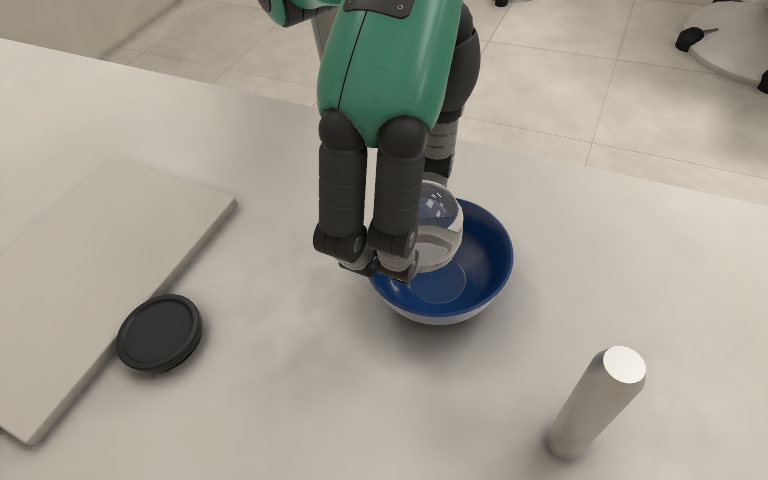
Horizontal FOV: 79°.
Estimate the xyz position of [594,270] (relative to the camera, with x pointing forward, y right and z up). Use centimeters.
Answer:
(39.2, 17.8, -2.6)

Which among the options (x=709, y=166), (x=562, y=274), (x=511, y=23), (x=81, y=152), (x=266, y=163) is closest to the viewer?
(x=562, y=274)

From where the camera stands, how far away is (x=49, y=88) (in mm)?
663

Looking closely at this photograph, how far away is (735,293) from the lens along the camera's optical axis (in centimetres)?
36.7

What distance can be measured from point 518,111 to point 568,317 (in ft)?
5.776

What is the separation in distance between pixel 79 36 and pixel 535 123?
7.821ft

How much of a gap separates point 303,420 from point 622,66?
227.2cm

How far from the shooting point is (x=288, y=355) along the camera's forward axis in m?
0.373

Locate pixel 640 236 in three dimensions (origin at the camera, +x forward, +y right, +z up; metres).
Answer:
(0.409, 0.226, 0.003)

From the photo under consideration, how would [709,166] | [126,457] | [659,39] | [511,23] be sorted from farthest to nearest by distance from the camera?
1. [511,23]
2. [659,39]
3. [709,166]
4. [126,457]

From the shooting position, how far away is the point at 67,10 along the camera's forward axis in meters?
2.372

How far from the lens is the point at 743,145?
1720mm

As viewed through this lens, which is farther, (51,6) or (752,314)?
(51,6)

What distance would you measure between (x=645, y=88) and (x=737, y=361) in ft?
6.536

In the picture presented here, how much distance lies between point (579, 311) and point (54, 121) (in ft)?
2.203

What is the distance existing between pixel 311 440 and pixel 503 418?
13.7 cm

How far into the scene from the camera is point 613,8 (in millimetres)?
2391

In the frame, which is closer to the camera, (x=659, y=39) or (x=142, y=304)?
(x=142, y=304)

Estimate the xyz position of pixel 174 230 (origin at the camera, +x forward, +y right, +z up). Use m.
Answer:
(0.453, -0.205, 0.009)

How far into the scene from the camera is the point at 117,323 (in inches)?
15.48

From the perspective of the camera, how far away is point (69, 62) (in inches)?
27.68

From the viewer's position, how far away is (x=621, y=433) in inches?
12.34

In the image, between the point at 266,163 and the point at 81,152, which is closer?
the point at 266,163
